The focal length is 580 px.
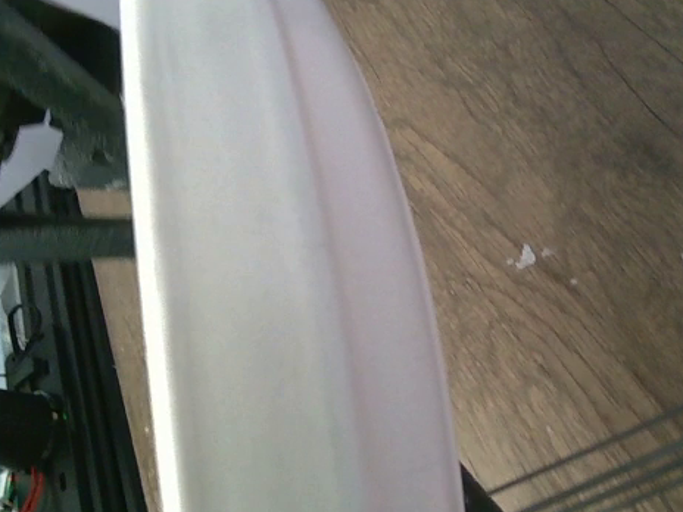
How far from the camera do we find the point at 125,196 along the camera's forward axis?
57.5cm

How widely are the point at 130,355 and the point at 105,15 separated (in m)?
0.326

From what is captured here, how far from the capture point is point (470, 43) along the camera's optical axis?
43.4 centimetres

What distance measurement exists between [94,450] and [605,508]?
0.382m

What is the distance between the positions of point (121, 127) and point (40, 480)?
438mm

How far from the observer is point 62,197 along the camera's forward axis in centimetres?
63.1

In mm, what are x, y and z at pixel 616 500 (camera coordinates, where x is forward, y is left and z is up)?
(283, -140, -125)

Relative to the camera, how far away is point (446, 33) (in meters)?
0.448

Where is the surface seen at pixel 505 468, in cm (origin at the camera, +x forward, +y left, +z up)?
(31.4, -9.2, -11.9)

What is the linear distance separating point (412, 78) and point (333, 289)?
0.414 meters

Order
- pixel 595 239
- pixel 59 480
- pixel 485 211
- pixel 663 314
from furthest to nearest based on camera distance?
pixel 59 480 > pixel 485 211 > pixel 595 239 > pixel 663 314

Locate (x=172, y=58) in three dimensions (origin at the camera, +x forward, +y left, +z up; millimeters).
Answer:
(66, 19, 22)

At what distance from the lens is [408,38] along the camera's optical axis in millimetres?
464

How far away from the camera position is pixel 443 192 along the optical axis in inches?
15.67

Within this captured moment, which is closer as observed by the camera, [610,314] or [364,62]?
[610,314]

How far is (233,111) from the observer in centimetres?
6.5

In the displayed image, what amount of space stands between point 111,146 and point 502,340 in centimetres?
26.3

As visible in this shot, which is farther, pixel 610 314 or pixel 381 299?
pixel 610 314

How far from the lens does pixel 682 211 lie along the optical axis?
319mm

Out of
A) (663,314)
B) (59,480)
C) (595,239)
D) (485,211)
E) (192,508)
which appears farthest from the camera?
(59,480)

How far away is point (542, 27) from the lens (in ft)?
1.340

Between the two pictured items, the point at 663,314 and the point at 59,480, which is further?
the point at 59,480

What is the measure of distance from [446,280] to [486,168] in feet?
0.269
